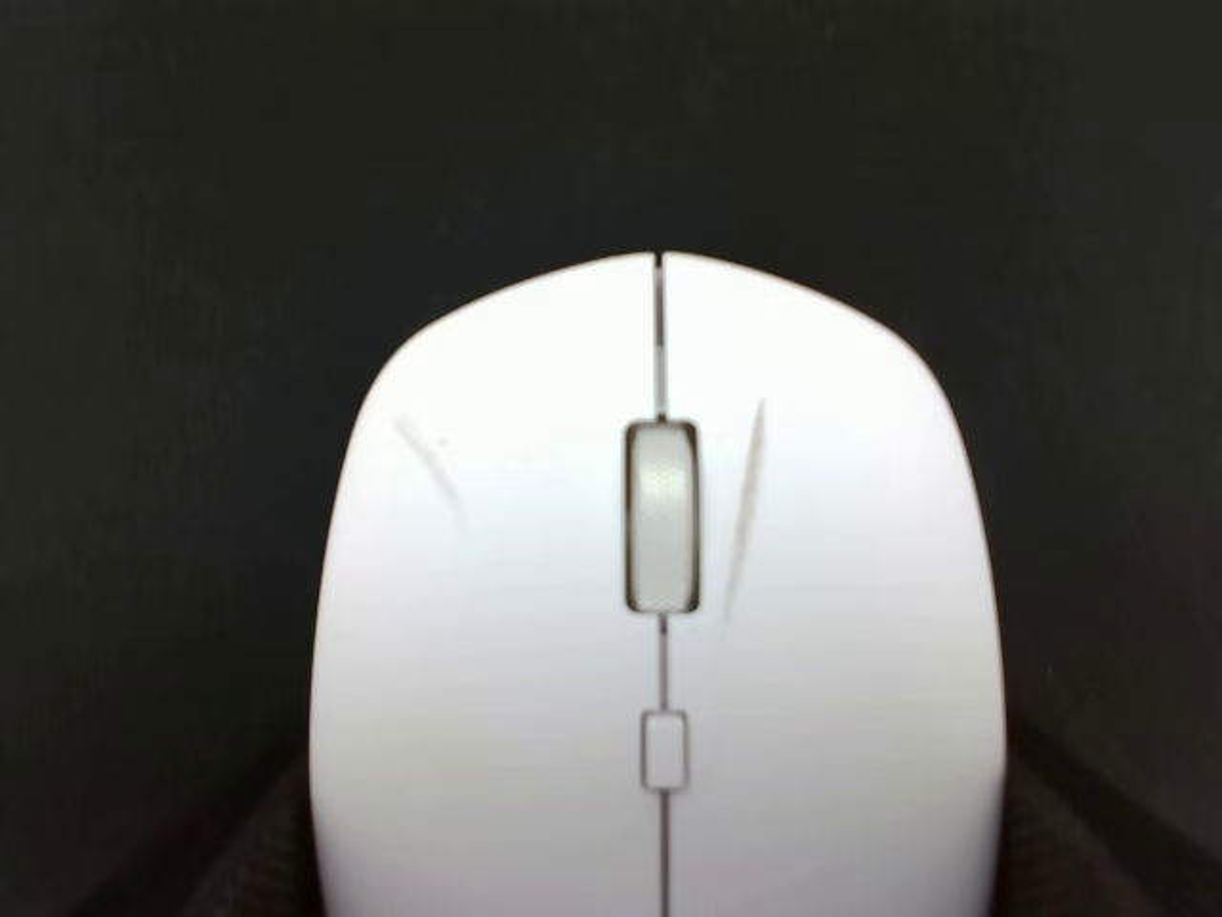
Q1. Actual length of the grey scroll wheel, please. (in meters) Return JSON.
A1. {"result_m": 0.016}

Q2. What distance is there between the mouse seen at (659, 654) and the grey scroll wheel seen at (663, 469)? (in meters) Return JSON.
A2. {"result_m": 0.016}

